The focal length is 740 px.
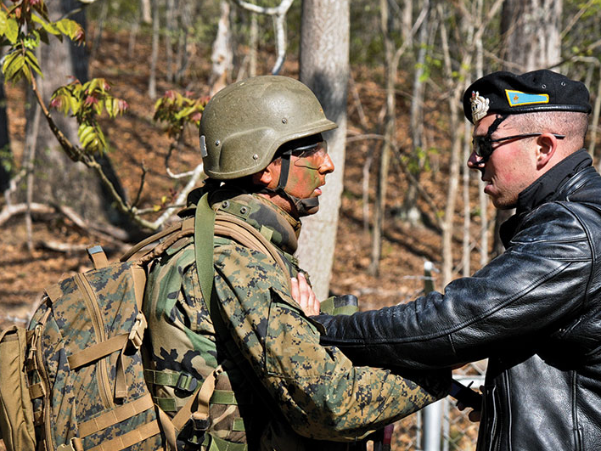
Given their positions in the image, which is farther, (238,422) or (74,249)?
(74,249)

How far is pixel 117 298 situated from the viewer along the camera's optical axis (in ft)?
8.46

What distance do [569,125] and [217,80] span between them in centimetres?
626

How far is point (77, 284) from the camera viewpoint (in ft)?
8.59

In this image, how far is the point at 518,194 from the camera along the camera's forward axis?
2.35m

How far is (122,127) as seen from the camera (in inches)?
752

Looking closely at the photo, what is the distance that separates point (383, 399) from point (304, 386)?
0.85 feet

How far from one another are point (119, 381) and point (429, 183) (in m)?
16.9

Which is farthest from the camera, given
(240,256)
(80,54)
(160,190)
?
(160,190)

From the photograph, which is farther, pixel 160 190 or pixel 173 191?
pixel 160 190

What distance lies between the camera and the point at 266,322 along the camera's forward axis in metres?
2.24

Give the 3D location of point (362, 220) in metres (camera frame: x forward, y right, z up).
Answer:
(16.37, 1.37, 0.11)

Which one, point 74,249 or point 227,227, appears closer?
point 227,227

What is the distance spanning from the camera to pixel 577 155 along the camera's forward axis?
227 cm

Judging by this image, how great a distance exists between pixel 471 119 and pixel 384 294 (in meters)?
8.85

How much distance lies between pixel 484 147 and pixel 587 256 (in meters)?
0.53

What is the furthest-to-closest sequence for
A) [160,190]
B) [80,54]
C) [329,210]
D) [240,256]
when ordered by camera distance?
[160,190]
[80,54]
[329,210]
[240,256]

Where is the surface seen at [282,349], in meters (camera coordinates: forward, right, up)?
(2.21, -0.05, -0.37)

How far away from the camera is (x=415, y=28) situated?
10.5 metres

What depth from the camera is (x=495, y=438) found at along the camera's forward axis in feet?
7.13

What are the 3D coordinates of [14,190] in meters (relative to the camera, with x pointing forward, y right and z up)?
(12.27, -4.68, 0.57)

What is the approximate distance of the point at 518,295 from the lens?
2011 mm

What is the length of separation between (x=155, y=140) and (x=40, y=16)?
14842 millimetres
